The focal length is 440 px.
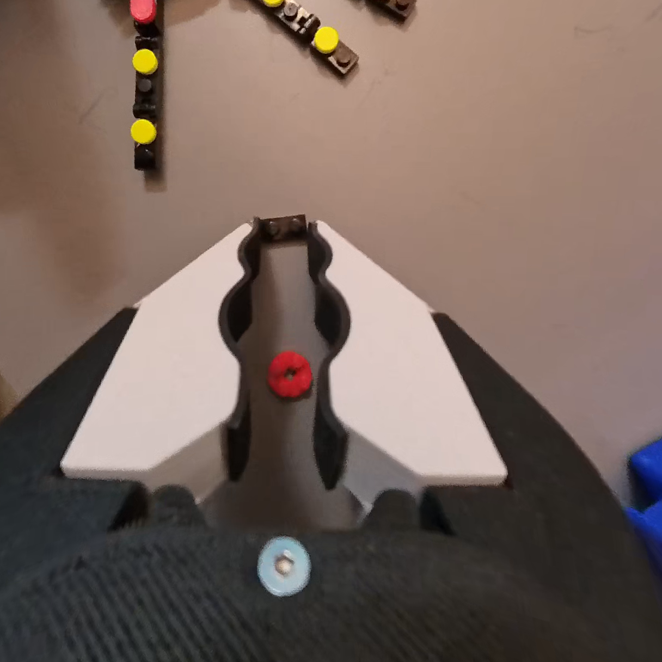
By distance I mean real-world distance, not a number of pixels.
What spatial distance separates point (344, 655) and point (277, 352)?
0.381 ft

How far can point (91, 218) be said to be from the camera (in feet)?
0.48

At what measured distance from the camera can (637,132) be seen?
0.506 ft

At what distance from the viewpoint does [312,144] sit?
0.15m

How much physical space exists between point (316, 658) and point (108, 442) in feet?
0.13

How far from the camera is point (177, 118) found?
0.470 feet

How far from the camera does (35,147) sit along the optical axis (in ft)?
0.46

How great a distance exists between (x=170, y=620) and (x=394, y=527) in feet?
0.09

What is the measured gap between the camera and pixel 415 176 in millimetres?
153

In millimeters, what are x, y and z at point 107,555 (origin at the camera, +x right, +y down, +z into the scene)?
(-26, 25, 53)

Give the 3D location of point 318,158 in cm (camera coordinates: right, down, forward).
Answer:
(-0.5, -6.2, 14.9)

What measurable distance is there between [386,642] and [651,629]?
3.1 centimetres

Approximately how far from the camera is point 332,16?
14.0 cm

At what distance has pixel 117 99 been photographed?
140 mm

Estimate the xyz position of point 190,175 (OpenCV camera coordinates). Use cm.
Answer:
(-5.1, -5.7, 14.7)

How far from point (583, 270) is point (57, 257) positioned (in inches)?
7.42

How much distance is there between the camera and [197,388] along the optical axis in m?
0.08
